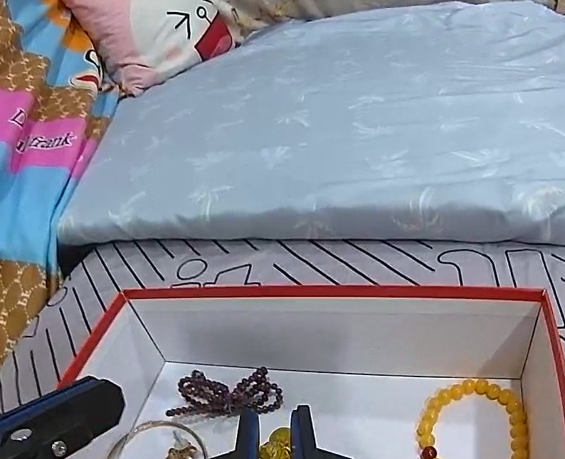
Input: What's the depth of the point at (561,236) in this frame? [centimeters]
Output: 27.4 cm
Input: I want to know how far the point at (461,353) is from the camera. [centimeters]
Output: 20.6 cm
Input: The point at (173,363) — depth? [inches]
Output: 10.8 in
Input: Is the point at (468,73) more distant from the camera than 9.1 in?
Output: Yes
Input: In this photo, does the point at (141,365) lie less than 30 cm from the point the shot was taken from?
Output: Yes
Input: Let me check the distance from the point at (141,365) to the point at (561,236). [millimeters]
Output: 301 mm
